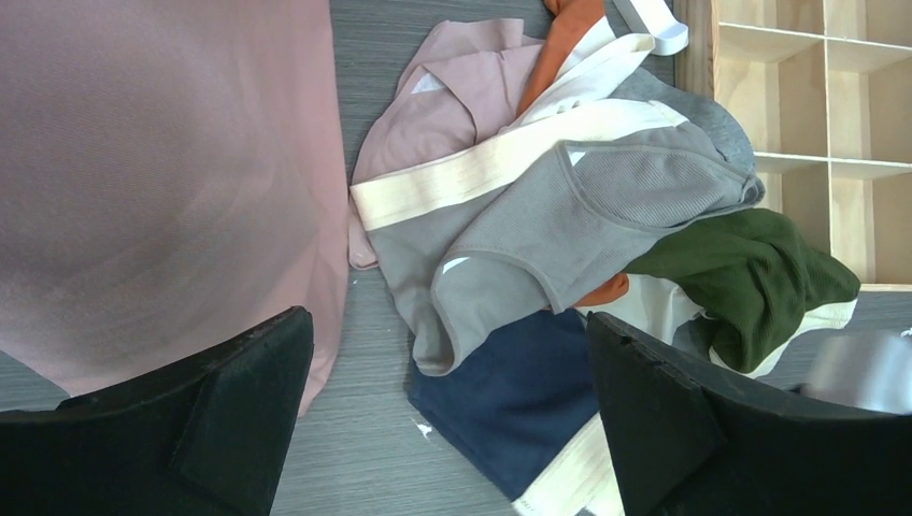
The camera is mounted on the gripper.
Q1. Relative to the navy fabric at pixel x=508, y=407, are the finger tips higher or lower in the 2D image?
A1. The finger tips are higher in the 2D image.

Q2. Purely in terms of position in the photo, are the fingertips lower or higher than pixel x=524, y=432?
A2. In the photo, the fingertips appear higher than pixel x=524, y=432.

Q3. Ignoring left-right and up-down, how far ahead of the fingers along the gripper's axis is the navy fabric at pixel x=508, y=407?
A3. Something like 63 millimeters.

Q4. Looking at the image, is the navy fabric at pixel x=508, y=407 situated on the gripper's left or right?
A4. Right, no doubt.

